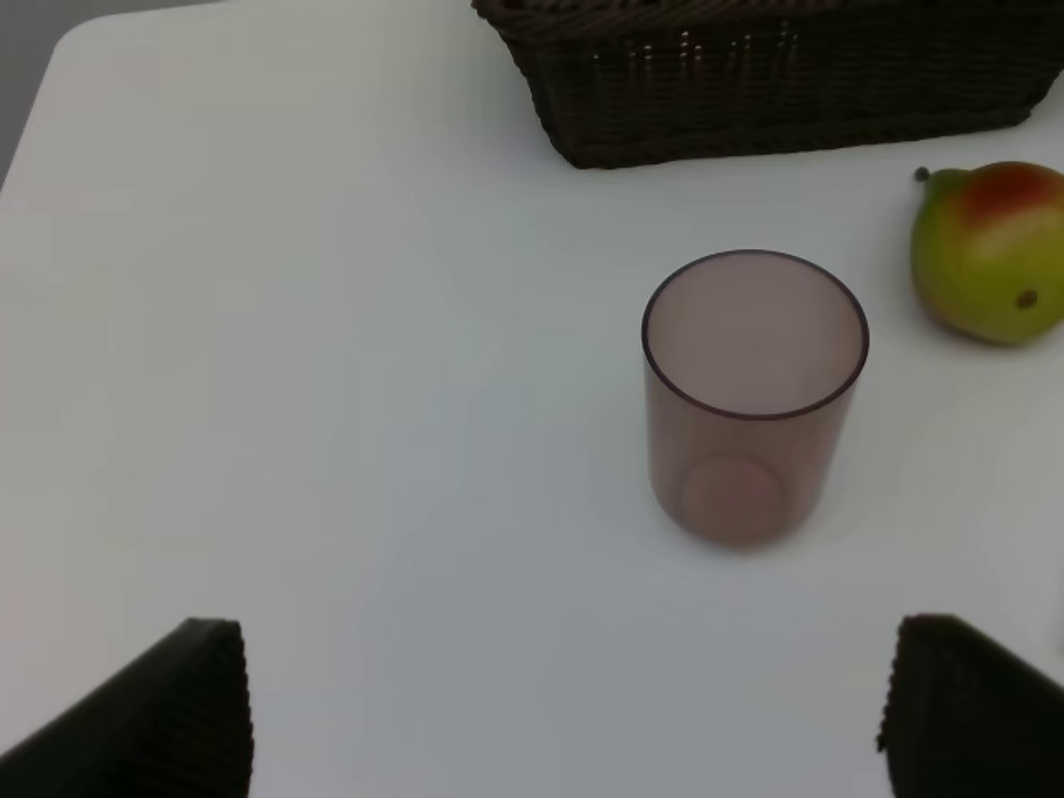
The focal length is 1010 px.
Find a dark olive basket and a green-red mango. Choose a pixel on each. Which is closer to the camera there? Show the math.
Dark olive basket: pixel (782, 83), depth ≈ 46.0 cm
Green-red mango: pixel (991, 250), depth ≈ 40.2 cm
Compare the depths: 40.2 < 46.0
Answer: green-red mango
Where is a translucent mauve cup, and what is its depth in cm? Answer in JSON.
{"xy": [753, 394], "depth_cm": 37.9}
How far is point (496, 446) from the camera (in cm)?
41.9
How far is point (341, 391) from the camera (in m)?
0.438
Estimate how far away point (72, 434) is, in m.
0.430
